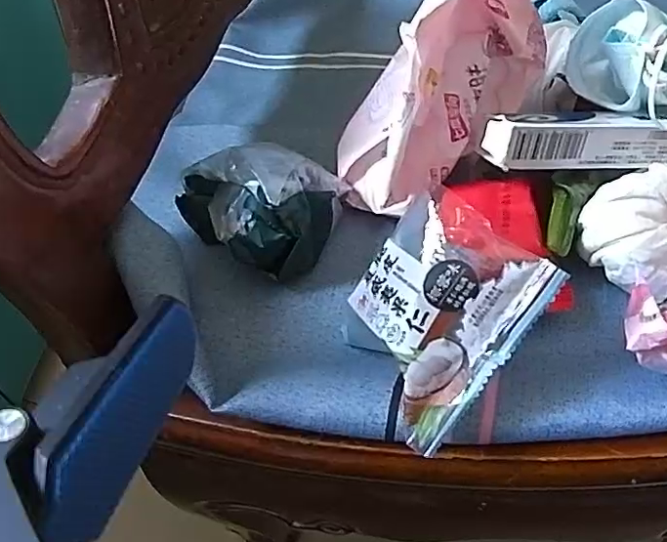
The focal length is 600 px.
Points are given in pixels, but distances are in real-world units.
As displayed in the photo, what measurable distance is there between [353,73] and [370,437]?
253 mm

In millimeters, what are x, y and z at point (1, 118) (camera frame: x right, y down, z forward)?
(-113, -43, 175)

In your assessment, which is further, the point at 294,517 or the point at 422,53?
the point at 294,517

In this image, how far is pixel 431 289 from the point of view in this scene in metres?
0.195

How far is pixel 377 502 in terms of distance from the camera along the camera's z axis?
258 mm

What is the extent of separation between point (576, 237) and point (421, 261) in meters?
0.087

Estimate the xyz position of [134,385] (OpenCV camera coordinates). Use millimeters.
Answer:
(-33, 20, 95)

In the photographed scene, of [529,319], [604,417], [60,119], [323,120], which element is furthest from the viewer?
[323,120]

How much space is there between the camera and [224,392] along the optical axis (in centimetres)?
23.1

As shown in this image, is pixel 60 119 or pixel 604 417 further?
pixel 60 119

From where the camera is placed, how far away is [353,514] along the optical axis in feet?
0.907

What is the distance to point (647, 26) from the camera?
8.46 inches

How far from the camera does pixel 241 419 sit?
0.785 feet

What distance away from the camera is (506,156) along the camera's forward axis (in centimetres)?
23.2

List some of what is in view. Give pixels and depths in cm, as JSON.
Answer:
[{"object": "printed snack wrapper", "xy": [450, 325], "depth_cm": 19.6}]

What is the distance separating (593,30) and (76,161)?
23.5cm

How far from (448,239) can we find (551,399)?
0.250ft

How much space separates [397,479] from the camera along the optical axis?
23.1 centimetres
